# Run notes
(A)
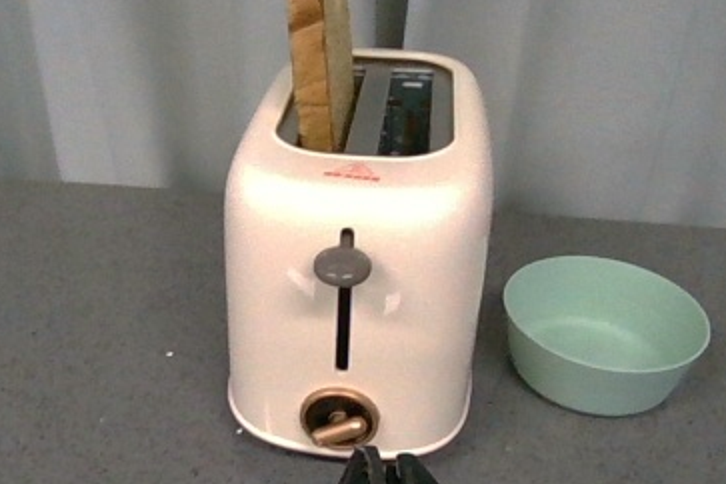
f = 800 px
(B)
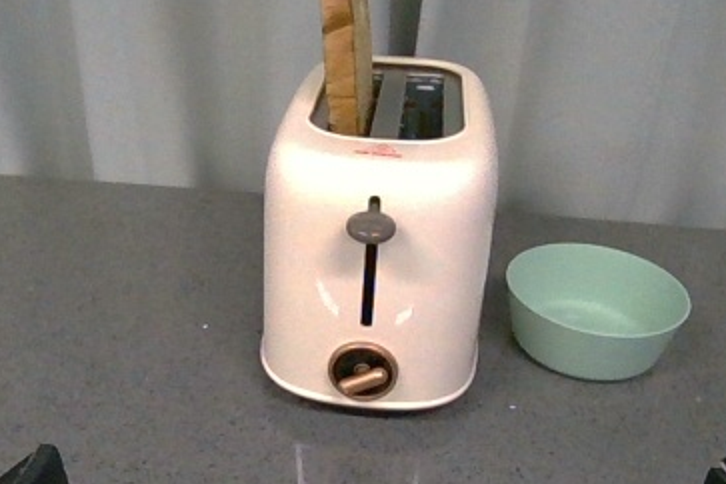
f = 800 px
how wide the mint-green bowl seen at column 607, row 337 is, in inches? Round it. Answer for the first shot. The mint-green bowl seen at column 607, row 337: about 4 inches.
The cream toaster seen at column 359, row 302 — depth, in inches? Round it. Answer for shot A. The depth is 14 inches.
